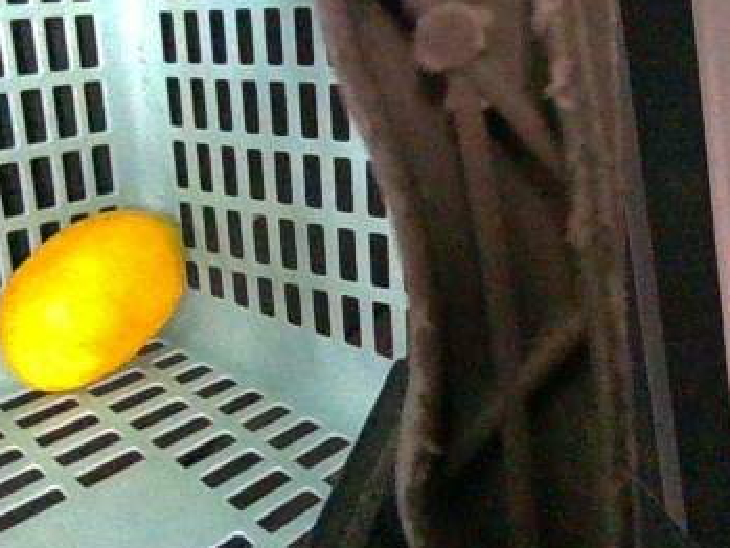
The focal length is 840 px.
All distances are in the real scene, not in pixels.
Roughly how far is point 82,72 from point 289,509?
0.622ft

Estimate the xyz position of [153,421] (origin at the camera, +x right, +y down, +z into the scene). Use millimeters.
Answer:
(-82, 57, 331)

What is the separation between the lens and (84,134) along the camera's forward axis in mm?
342

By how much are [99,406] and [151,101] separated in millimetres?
127

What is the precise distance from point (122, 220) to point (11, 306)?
0.053 meters

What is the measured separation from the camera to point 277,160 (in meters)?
0.313

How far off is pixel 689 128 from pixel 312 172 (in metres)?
0.392

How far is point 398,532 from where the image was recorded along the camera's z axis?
6.6cm

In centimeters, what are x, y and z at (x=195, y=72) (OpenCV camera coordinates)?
(-6.8, -8.1, 33.0)

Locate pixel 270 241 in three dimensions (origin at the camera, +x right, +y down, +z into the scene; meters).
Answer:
(-0.037, -0.013, 0.327)

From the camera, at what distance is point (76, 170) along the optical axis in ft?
1.130

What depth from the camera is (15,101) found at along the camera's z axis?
0.320m

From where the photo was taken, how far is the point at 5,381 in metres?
0.342

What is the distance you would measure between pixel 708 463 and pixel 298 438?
0.538 m

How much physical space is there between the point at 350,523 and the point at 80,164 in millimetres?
307

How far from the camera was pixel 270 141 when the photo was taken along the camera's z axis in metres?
0.313

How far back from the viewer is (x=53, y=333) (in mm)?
316

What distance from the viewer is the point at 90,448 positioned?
315 mm
